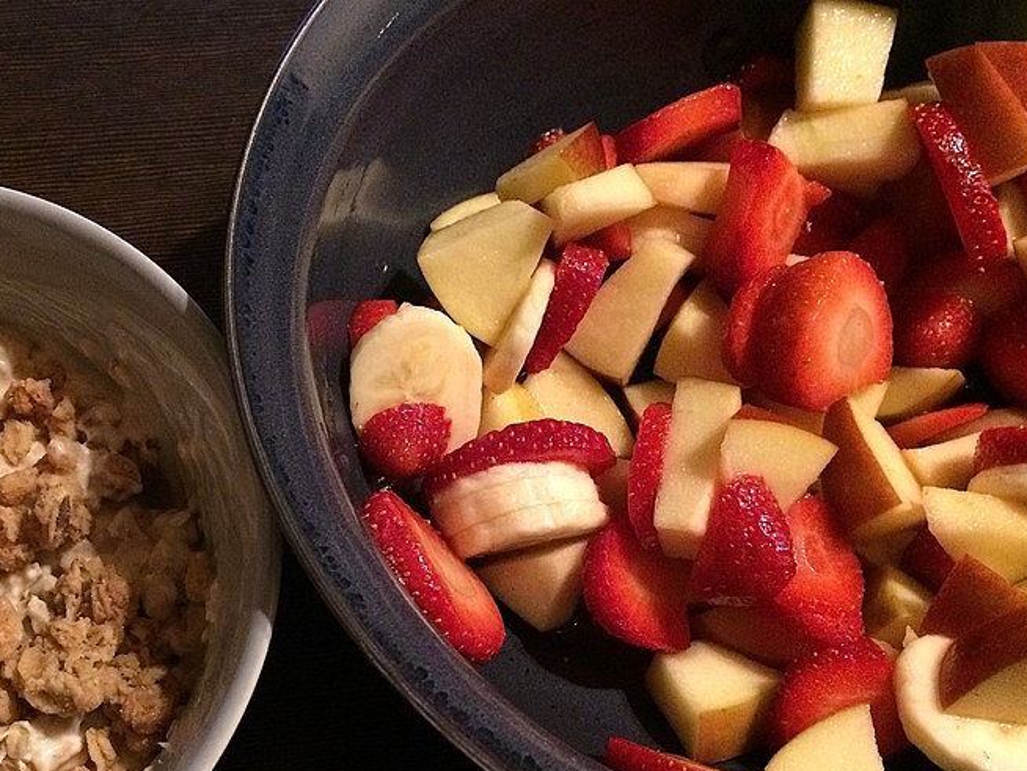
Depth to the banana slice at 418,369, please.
around 26.9 cm
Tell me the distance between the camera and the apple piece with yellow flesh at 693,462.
around 27.0 cm
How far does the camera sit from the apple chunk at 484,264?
around 27.8 cm
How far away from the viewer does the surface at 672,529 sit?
around 26.3 cm
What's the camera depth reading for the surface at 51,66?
around 32.3 cm
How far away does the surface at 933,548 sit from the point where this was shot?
around 27.7 cm
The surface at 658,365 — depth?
around 29.0 cm
